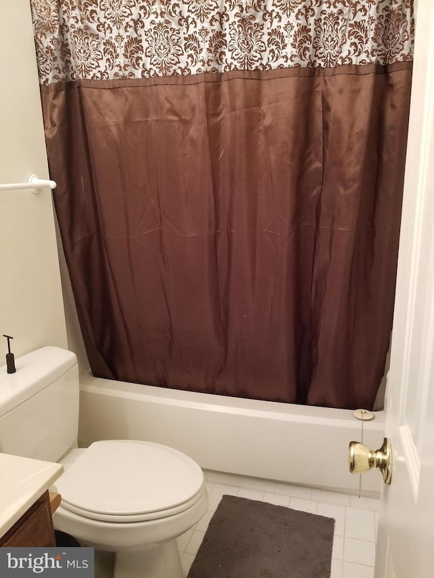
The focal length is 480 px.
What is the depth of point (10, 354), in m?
1.492
